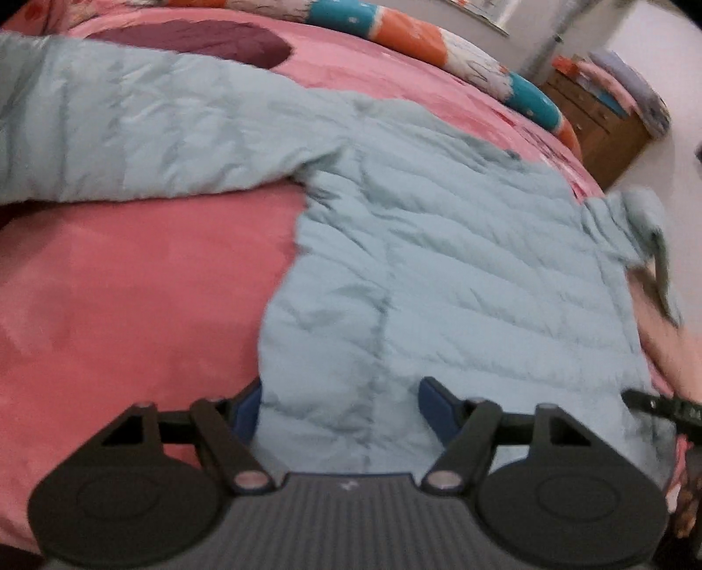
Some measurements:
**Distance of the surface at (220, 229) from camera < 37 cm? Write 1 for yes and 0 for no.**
1

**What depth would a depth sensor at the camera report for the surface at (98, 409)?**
The distance from the camera to the surface at (98, 409) is 11.2 cm.

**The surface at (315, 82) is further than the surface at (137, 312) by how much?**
How much farther the surface at (315, 82) is than the surface at (137, 312) from the camera: 24.4 cm.

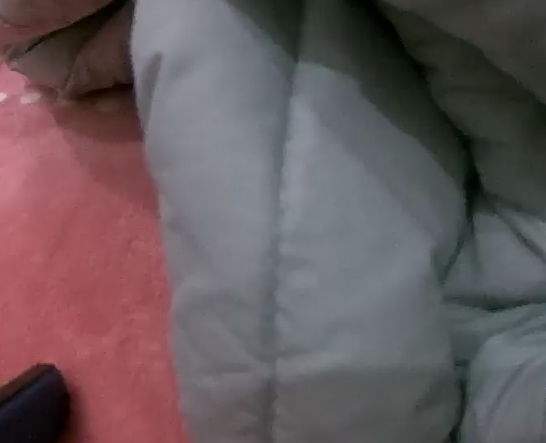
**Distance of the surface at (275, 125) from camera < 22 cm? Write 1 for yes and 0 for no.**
1

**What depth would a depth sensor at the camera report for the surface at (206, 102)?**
The distance from the camera to the surface at (206, 102) is 9.9 cm.

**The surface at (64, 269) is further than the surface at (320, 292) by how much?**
How much farther the surface at (64, 269) is than the surface at (320, 292) from the camera: 7.4 cm.

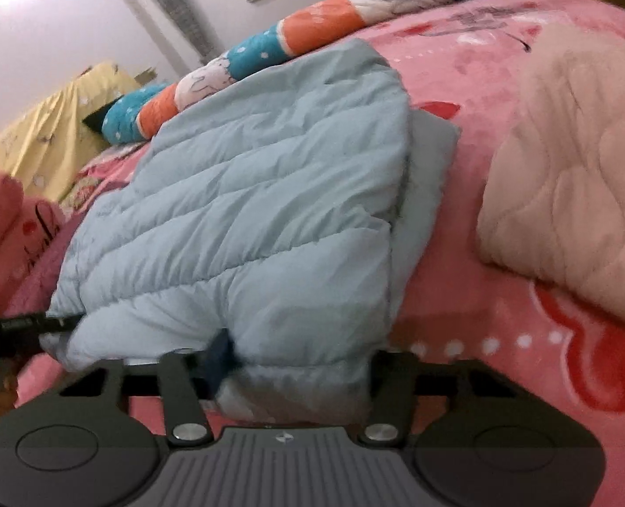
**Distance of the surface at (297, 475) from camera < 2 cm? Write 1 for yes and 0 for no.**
0

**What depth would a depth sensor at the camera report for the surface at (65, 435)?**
The distance from the camera to the surface at (65, 435) is 4.7 cm.

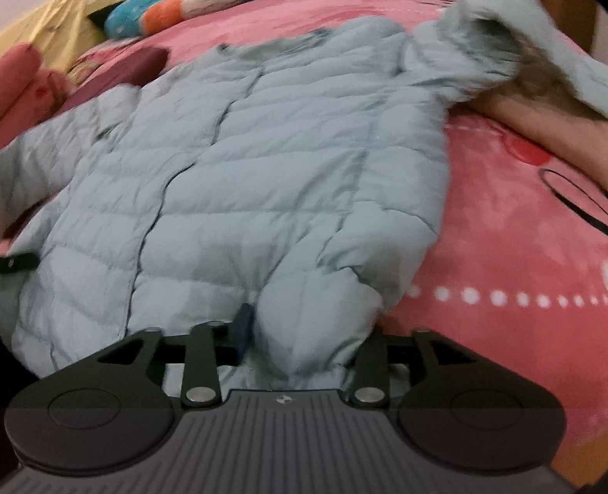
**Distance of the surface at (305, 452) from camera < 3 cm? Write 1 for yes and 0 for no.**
0

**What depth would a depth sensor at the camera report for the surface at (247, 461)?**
The distance from the camera to the surface at (247, 461) is 3.9 cm.

